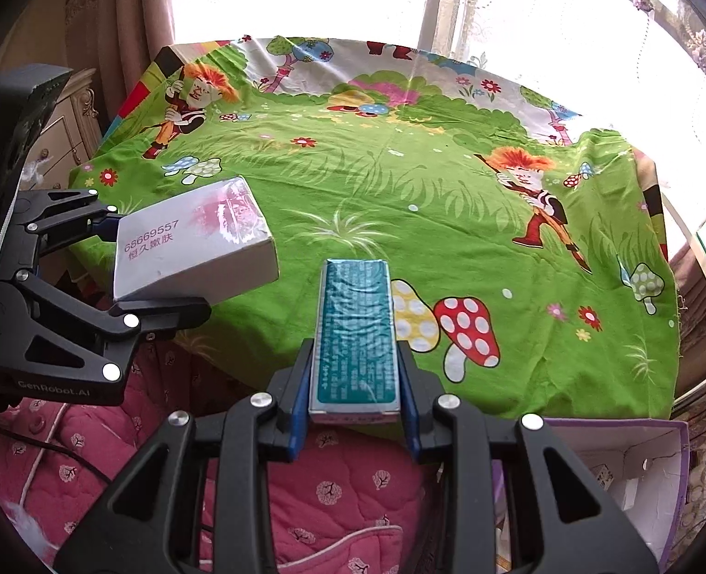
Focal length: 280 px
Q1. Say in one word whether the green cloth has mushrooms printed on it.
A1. Yes

Q2. Give me the range from the camera to the spot at [162, 378]. Give it in cm.
A2. 23.4

Q3. What's the z-distance of the spot at [410, 467] from the camera? Give it in cm.
A3. 18.6

Q4. Find the depth of the narrow teal box seen at [356, 332]. Give it in cm.
A4. 10.4

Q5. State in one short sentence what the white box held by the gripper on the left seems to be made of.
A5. It seems to be made of thin cardboard.

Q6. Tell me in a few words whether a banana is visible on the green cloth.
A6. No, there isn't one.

Q7. Give me the range from the camera to the spot seen at [334, 493]. Give it in cm.
A7. 16.3

